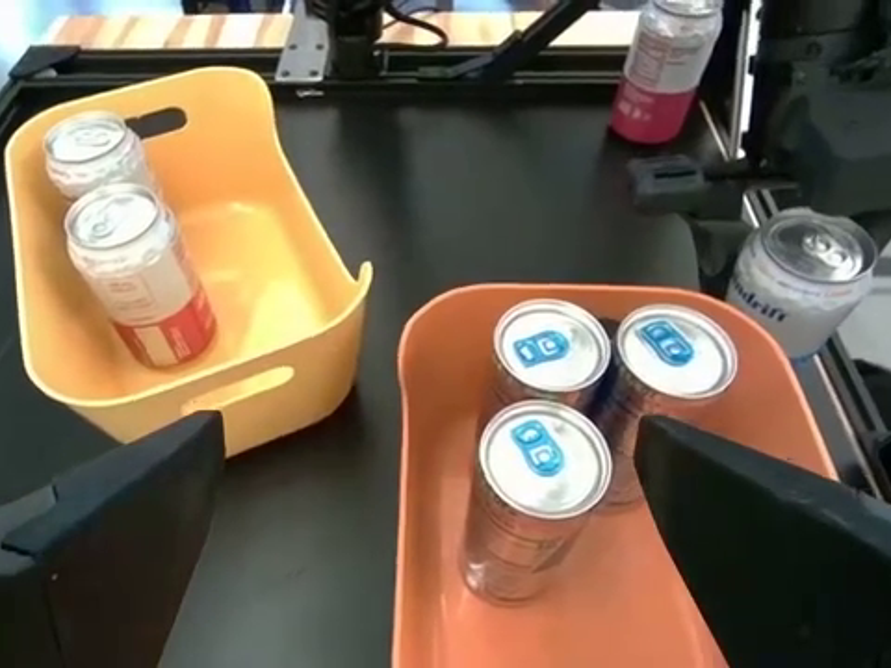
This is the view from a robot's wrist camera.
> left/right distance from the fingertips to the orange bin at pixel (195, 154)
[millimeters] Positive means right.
-159
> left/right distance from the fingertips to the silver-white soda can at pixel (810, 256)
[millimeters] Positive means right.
+234
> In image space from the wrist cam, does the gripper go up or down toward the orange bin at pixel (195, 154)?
up
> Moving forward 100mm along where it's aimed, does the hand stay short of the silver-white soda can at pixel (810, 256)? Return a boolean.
True
